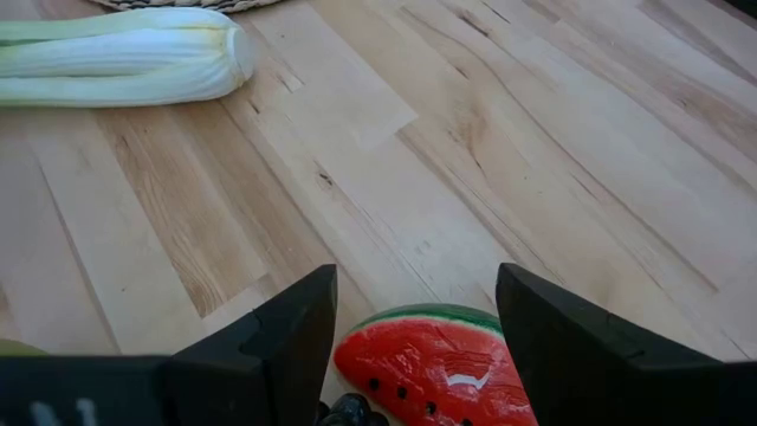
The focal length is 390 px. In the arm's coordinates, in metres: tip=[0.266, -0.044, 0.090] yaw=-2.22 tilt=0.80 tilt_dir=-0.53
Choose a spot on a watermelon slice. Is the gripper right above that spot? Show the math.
Watermelon slice: at (437, 362)
Going straight down, the gripper lands at: (426, 318)
Gap right in the image ≈ 0.004 m
Gap up in the image ≈ -0.017 m
Image right, in the arm's axes = (cos(yaw), sin(yaw)) = (cos(-2.22), sin(-2.22)) = (-0.605, -0.797)
Image up, in the arm's axes = (-sin(yaw), cos(yaw)) = (0.797, -0.605)
Move = gap right * image right + gap up * image up = 0.004 * (-0.605, -0.797) + (-0.017) * (0.797, -0.605) = (-0.016, 0.007) m
Goal = tip + move = (0.266, -0.044) + (-0.016, 0.007) = (0.250, -0.037) m
Length of the move = sqrt((-0.016)^2 + 0.007^2) = 0.017 m
Lined up (within 0.02 m)? 0.017 < 0.02, so yes
